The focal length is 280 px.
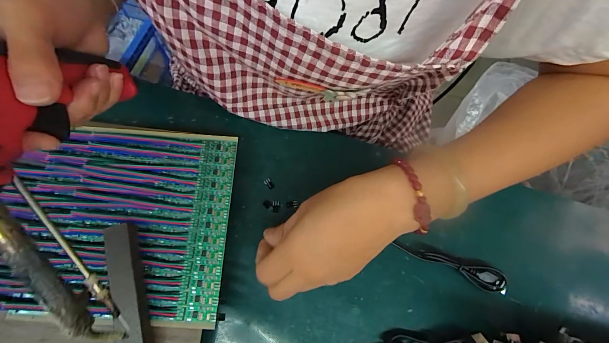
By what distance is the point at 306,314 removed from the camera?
0.265m

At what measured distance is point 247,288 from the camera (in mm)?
267

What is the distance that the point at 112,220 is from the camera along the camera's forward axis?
0.245 metres

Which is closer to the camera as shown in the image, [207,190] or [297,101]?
[207,190]

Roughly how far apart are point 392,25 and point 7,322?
356mm

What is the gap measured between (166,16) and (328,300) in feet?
0.883

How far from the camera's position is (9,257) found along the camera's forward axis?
0.457 ft

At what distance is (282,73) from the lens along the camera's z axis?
21.7 centimetres

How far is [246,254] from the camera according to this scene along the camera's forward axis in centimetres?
27.6

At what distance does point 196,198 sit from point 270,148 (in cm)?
9.1

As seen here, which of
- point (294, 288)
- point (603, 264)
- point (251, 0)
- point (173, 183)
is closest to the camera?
point (251, 0)

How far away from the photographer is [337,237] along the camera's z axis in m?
0.197

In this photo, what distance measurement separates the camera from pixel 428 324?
0.266 m

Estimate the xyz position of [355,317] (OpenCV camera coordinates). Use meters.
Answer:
(0.048, 0.136, 0.265)

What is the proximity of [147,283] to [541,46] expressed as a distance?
1.175 feet

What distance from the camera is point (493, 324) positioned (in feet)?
0.889

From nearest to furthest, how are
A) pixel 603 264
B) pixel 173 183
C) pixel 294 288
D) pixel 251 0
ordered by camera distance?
1. pixel 251 0
2. pixel 294 288
3. pixel 173 183
4. pixel 603 264

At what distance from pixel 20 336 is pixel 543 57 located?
1.519 ft

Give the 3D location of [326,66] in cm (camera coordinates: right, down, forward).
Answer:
(1.5, -7.1, 19.0)

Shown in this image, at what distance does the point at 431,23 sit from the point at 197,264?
0.250 metres

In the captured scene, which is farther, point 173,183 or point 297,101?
point 297,101

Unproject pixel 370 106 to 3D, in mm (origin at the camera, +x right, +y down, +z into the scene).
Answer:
(73, -72, 313)
